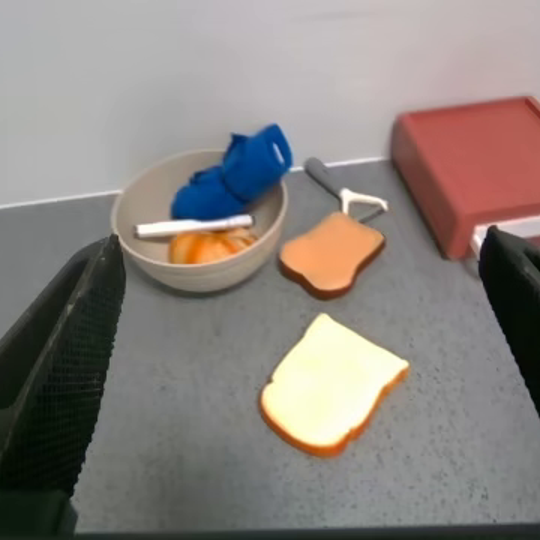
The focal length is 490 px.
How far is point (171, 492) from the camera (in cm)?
43.6
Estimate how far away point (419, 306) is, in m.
0.551
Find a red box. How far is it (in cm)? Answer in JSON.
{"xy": [491, 162], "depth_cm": 60.2}
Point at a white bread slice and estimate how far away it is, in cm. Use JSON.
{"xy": [338, 372], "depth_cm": 48.1}
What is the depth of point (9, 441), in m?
0.069
